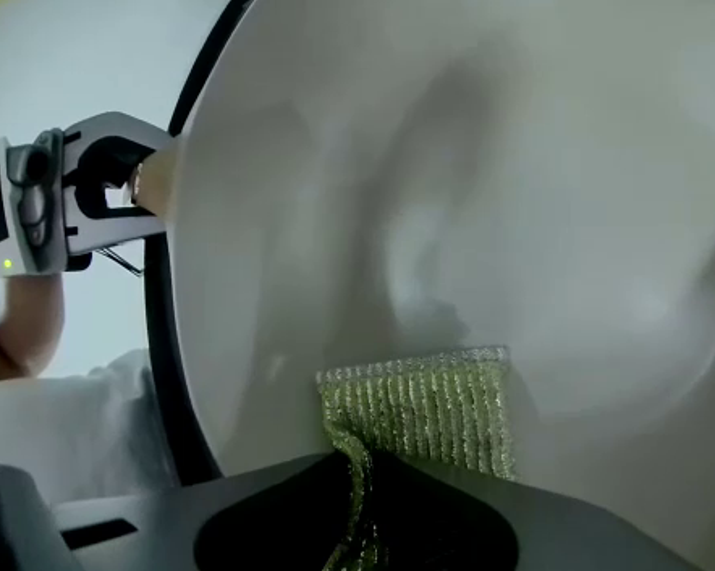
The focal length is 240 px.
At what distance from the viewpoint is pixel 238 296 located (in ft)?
0.391

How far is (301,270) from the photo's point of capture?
12.4 cm

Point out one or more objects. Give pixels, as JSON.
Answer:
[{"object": "thin green mesh scrubber", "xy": [424, 408]}]

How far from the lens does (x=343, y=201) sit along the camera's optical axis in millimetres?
127

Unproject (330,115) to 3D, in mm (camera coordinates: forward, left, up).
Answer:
(119, 14, 89)

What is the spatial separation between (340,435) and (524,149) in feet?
0.495

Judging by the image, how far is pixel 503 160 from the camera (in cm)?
9.5

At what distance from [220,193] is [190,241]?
2.9cm

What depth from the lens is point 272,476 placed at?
0.214 ft

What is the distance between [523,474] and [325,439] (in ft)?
0.327

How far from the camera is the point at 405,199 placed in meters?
0.117

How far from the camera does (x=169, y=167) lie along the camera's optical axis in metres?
0.122

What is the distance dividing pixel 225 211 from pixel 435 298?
0.111 meters

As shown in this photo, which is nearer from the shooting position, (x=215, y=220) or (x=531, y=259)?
(x=531, y=259)

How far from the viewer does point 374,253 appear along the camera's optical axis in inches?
4.67

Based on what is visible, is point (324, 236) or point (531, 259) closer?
point (531, 259)

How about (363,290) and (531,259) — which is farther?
(363,290)

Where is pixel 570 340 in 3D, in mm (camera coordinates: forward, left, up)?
(73, -81, -18)
